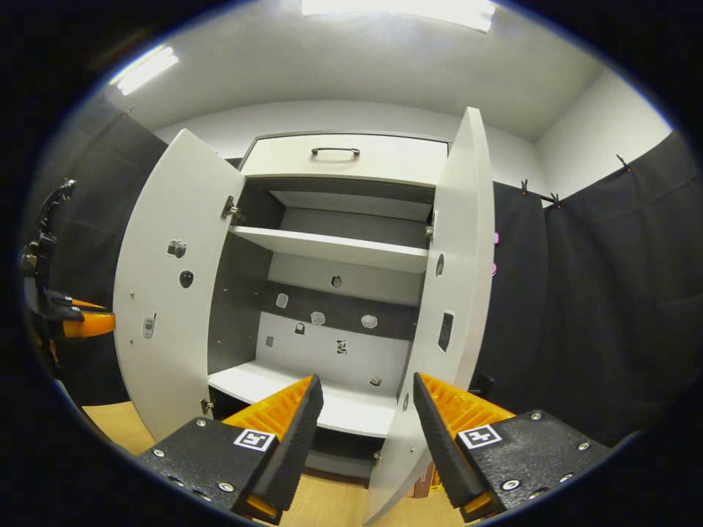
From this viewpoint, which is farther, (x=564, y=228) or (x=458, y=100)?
(x=458, y=100)

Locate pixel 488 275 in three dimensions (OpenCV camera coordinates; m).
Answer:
(0.107, 0.010, 0.161)

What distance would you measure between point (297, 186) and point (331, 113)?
5.224ft

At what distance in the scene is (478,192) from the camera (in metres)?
0.178

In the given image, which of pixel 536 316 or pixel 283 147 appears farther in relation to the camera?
pixel 536 316

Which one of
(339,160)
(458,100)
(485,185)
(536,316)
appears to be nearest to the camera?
(485,185)

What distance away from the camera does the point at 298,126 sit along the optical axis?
1.591 meters

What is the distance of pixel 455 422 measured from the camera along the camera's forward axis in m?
0.074

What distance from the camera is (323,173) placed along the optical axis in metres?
0.501

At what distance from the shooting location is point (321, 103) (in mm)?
1638

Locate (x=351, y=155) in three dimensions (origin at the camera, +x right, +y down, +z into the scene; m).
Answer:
(-0.002, -0.291, 0.504)

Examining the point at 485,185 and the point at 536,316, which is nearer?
the point at 485,185

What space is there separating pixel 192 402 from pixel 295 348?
41.6cm

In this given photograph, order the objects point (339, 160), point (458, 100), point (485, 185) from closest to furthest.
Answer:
1. point (485, 185)
2. point (339, 160)
3. point (458, 100)

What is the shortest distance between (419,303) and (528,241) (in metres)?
0.650

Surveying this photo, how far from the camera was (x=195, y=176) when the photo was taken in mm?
371

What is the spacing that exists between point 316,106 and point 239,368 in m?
2.210

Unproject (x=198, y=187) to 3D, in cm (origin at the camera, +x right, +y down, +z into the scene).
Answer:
(-32.0, -18.0, 39.0)

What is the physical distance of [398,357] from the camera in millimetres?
676

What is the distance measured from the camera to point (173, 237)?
0.353 meters

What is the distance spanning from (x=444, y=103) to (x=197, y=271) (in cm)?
227.8

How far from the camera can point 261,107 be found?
169.0 cm

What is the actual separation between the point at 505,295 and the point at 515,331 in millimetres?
178
